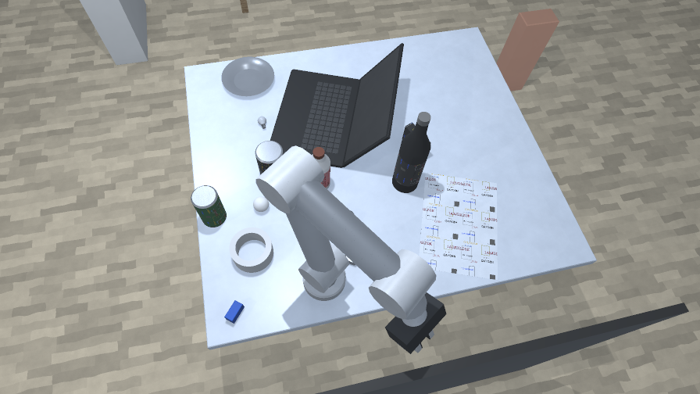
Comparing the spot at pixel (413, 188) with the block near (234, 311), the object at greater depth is the spot at pixel (413, 188).
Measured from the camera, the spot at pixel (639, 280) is 1.98 m away.
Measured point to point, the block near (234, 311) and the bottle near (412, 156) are 0.58 m apart.
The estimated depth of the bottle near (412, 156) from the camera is 1.13 m.
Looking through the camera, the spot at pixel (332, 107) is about 1.41 m away.
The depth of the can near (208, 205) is 1.11 m.
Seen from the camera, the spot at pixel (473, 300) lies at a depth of 1.91 m.
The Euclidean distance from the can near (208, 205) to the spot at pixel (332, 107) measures 0.52 m.
